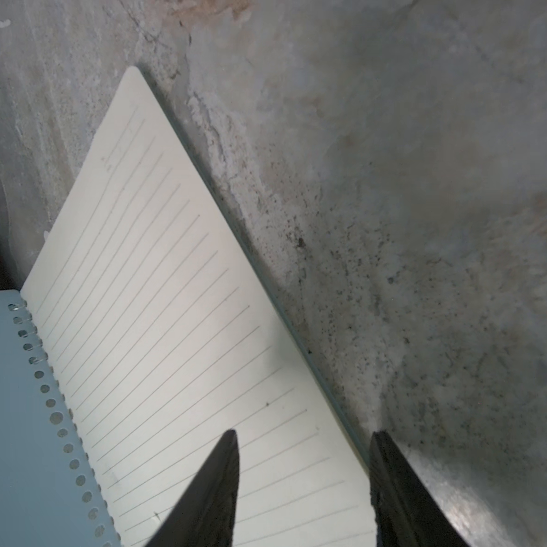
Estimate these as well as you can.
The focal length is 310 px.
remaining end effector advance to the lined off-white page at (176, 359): 5.3 cm.
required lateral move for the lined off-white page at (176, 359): Left.
